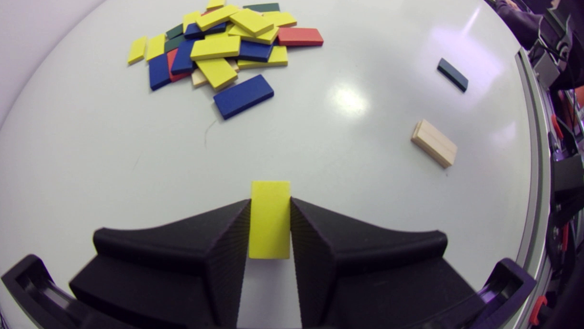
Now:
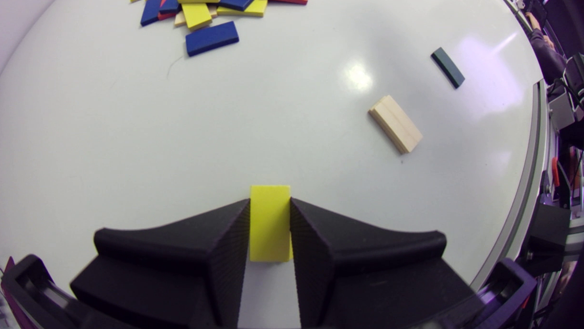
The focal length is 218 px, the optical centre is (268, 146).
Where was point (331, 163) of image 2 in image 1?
[396, 195]
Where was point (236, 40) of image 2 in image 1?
[271, 94]
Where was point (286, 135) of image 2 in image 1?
[352, 182]
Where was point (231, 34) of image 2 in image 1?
[265, 89]
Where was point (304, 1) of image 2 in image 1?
[320, 42]
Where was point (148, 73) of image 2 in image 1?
[180, 144]
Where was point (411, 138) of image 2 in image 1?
[450, 152]
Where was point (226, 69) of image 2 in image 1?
[271, 128]
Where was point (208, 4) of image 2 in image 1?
[227, 59]
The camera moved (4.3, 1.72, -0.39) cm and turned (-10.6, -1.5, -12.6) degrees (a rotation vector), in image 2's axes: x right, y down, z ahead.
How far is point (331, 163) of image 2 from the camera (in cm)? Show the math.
Same point in image 1: (396, 195)
Lens distortion: too large to triangulate
Depth ≈ 13.3 cm
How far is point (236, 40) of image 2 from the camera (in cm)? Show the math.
Same point in image 1: (271, 94)
Lens distortion: too large to triangulate
Depth ≈ 15.4 cm
